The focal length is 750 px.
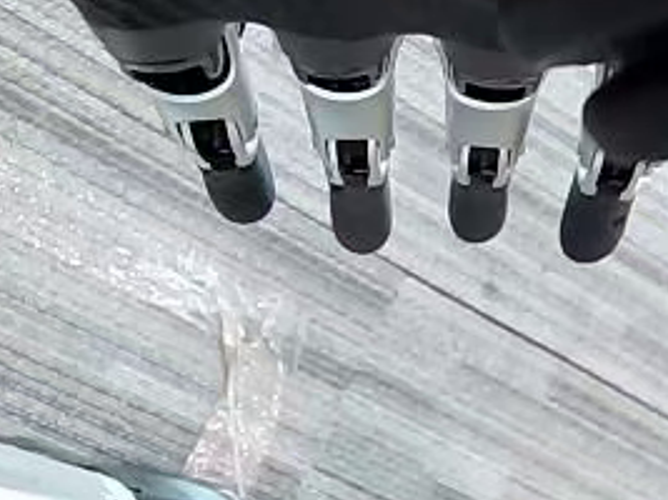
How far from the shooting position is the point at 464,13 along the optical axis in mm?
83

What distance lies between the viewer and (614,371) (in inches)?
24.92

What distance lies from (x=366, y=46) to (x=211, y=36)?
0.024 meters

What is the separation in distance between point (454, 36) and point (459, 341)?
55.4 centimetres

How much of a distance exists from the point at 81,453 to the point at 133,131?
0.779 feet

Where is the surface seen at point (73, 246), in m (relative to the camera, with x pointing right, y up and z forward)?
(-0.178, 0.000, 0.603)

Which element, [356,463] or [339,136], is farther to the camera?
[356,463]

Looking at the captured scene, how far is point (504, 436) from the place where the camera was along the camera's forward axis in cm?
61.8

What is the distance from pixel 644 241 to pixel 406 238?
8.71 inches

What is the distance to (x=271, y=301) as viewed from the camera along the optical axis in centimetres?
61.3

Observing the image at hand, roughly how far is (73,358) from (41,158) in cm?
14.4

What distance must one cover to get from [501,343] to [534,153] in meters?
0.170

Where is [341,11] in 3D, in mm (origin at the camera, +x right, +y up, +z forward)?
(1, 26, 87)

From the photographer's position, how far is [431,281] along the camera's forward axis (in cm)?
62.6

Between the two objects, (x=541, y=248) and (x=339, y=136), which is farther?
(x=541, y=248)

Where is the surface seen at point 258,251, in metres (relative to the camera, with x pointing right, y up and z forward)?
(-0.054, -0.002, 0.616)

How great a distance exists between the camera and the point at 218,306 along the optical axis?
0.608m

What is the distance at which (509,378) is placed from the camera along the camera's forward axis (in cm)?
62.4

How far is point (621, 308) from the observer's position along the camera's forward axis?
0.639m

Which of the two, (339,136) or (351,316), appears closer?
(339,136)

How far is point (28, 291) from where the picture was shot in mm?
597
